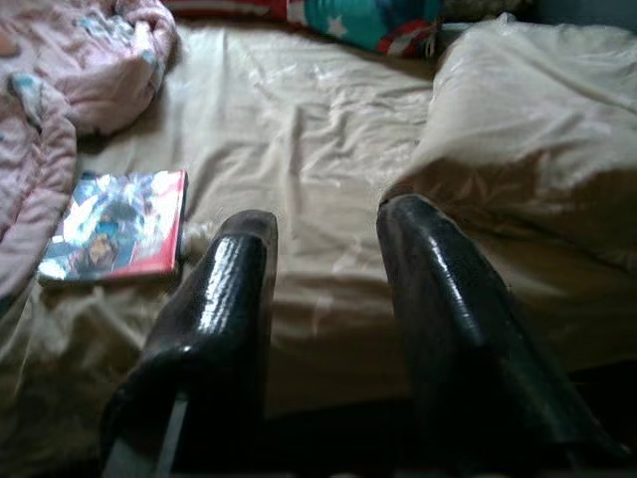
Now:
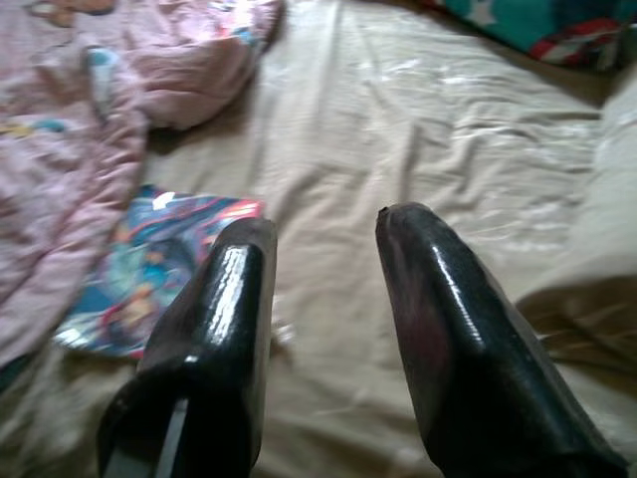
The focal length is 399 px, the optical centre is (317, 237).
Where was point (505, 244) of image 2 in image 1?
[375, 172]
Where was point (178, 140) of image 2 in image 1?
[105, 142]
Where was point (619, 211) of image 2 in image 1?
[436, 129]
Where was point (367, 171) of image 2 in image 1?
[267, 143]
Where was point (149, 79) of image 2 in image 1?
[71, 95]
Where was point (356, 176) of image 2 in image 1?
[259, 147]
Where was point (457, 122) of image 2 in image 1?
[331, 104]
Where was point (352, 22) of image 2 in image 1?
[238, 44]
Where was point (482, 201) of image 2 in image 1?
[355, 150]
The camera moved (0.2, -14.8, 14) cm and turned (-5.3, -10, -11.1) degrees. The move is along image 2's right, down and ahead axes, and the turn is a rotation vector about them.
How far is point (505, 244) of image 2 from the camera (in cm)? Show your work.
Match in image 1: (375, 172)
Lens distortion: small
With the camera's turn undone = (375, 172) rotated by (5.3, 10, 11.1) degrees = (466, 150)
Parallax in y = 150 - 244 = -94 px
Pixels from centre = 150 - 237 = -87 px
Depth = (focal length * move down - pixels from centre * move ahead) / parallax = (399 * (-14.8) - (-87) * 14) / (-94) = (-5905.2 - (-1218)) / (-94) = -4687.2 / (-94) = 49.9 cm
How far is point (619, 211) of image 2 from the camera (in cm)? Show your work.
Match in image 1: (436, 129)
Lens distortion: small
With the camera's turn undone = (436, 129) rotated by (5.3, 10, 11.1) degrees = (546, 113)
Parallax in y = 113 - 211 = -98 px
Pixels from centre = 113 - 237 = -124 px
Depth = (focal length * move down - pixels from centre * move ahead) / parallax = (399 * (-14.8) - (-124) * 14) / (-98) = (-5905.2 - (-1736)) / (-98) = -4169.2 / (-98) = 42.5 cm
